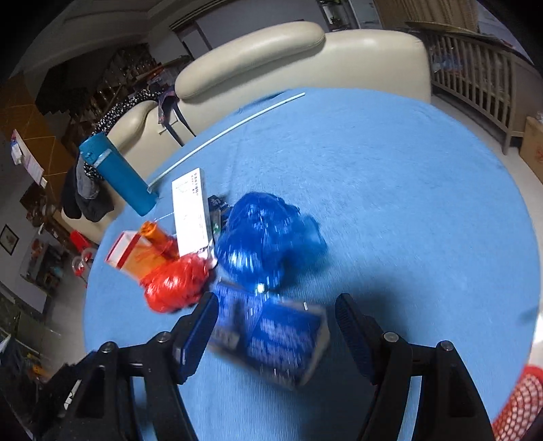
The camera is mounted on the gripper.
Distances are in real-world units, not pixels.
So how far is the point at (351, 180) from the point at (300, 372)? ~20.7 centimeters.
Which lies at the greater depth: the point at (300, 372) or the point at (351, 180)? The point at (351, 180).
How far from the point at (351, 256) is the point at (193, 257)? ~15.0 centimeters.
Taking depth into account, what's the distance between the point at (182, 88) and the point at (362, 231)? ~70.3 centimeters.
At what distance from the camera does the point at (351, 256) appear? ~17.6 centimeters.
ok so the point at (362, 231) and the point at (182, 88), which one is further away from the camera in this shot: The point at (182, 88).
